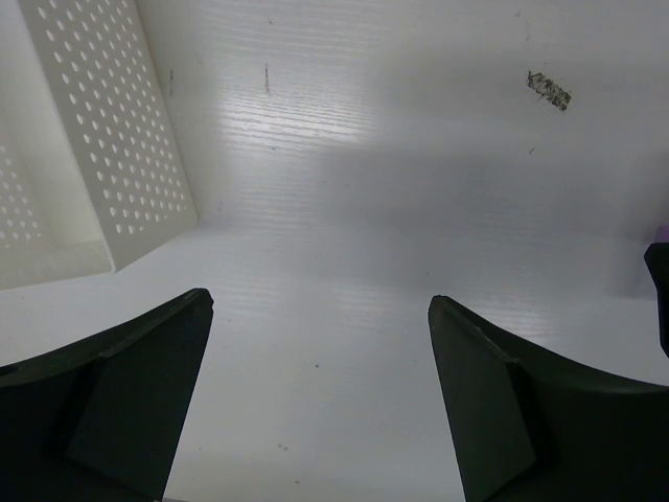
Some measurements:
Question: If a wipe transition reveals the image starting from the left edge, is the gripper revealed before or after the small dark scrap @ column 539, row 83?
Answer: before

Question: If the small dark scrap @ column 539, row 83 were pushed to the right in the image, would it end up nearer the photo's centre?
Answer: no

